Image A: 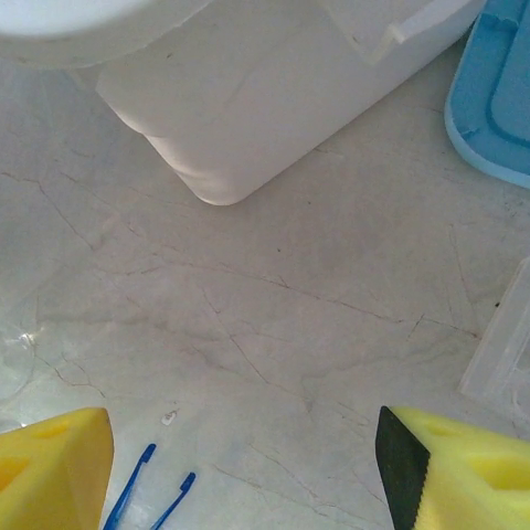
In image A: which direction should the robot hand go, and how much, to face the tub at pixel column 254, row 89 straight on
0.004 m right, 0.062 m up
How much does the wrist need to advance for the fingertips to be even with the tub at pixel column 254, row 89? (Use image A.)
0.088 m
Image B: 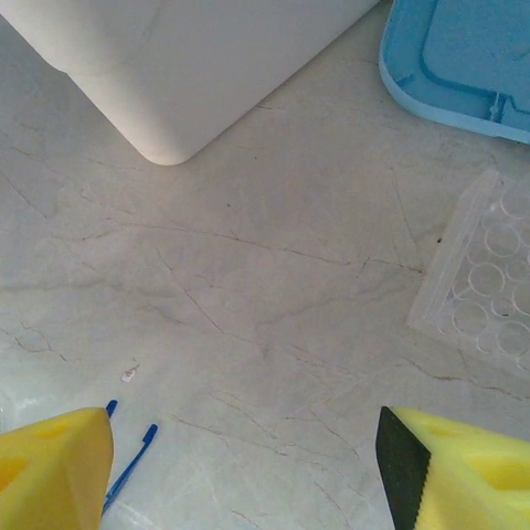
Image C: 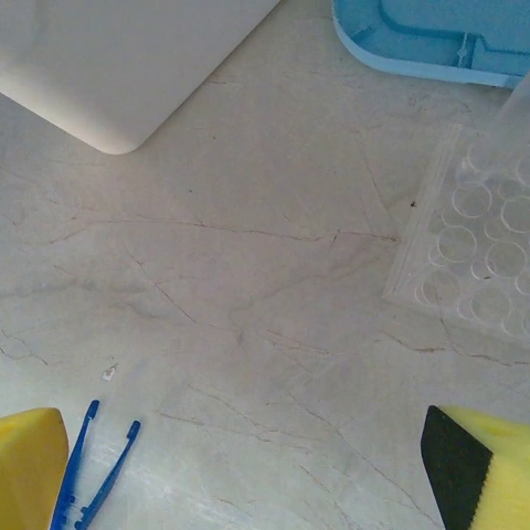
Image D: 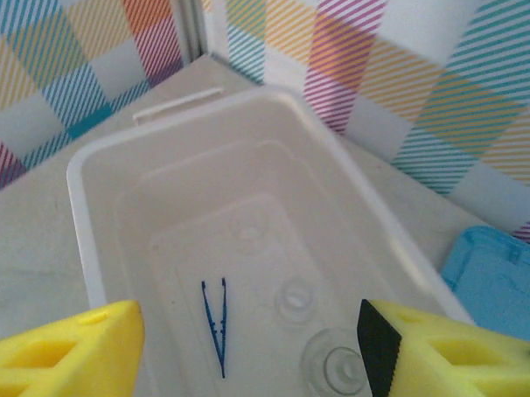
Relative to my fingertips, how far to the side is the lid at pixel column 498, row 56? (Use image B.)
0.139 m right
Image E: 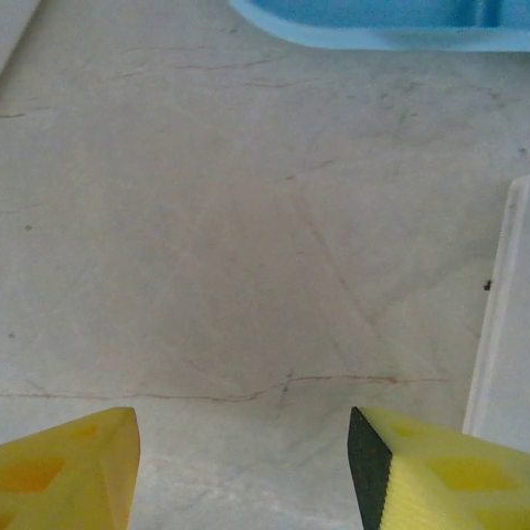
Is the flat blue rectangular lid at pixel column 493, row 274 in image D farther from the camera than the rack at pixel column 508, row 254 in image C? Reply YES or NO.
YES
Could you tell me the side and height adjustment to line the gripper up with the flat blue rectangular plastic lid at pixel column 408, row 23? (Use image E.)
0.039 m right, 0.079 m up
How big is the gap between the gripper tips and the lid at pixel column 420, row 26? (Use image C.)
0.215 m
